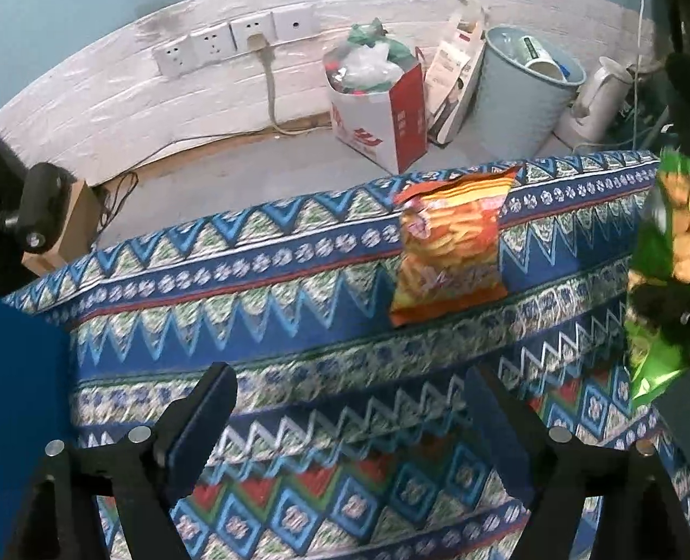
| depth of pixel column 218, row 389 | 94 mm |
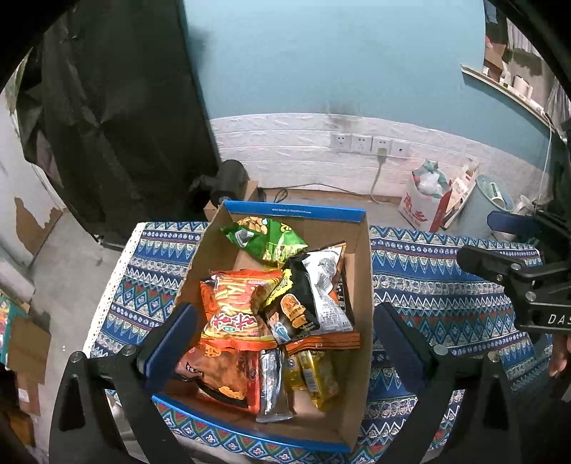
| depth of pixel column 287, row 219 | 344 mm |
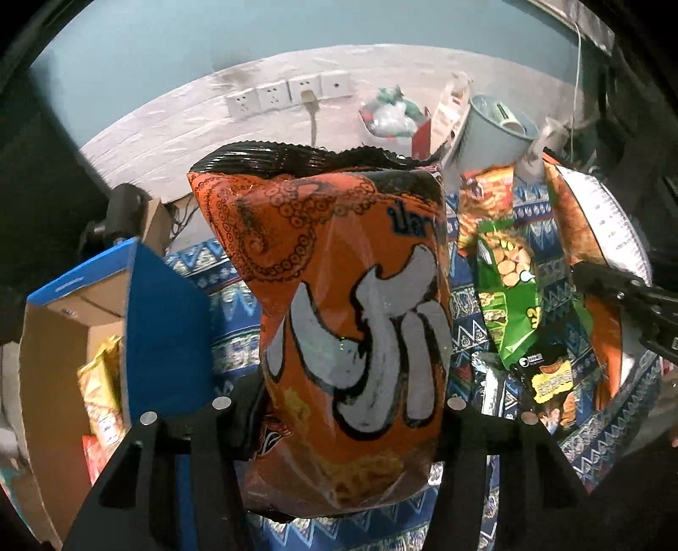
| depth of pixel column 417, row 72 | 535 mm |
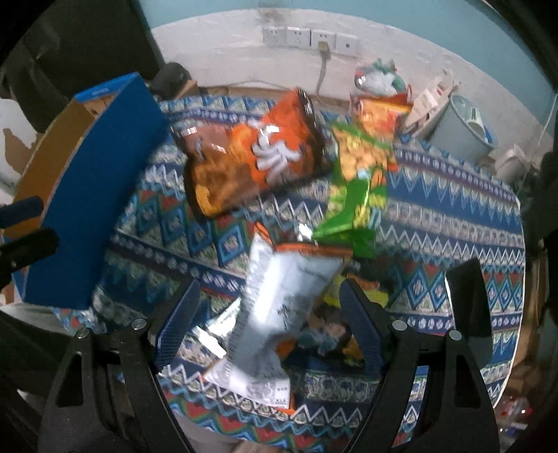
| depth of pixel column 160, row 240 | 220 mm |
